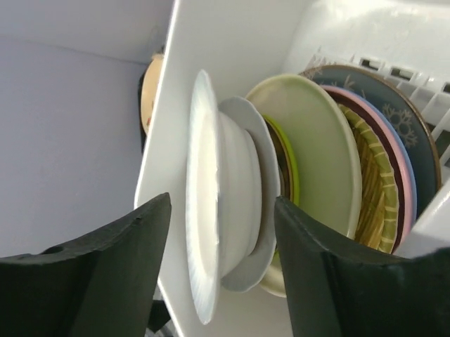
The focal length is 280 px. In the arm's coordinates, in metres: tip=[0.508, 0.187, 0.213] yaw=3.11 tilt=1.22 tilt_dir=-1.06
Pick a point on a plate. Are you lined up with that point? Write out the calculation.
Plate: at (316, 128)
Where the gripper would land if lowered straight down: (334, 196)
Error right in the picture ≈ -0.016 m
Error up in the picture ≈ 0.055 m
Picture right, in the arm's axes = (cos(yaw), sin(yaw)) = (cos(3.11), sin(3.11)) = (-1.000, 0.032)
Picture up, in the arm's axes = (-sin(yaw), cos(yaw)) = (-0.032, -1.000)
Move = error right * picture right + error up * picture up = -0.016 * (-1.000, 0.032) + 0.055 * (-0.032, -1.000) = (0.014, -0.056) m
Goal = tip + move = (0.508, 0.187) + (0.014, -0.056) = (0.522, 0.131) m
Length of the move = sqrt(0.014^2 + (-0.056)^2) = 0.058 m
Lined up (within 0.02 m)? 0.058 >= 0.02, so no
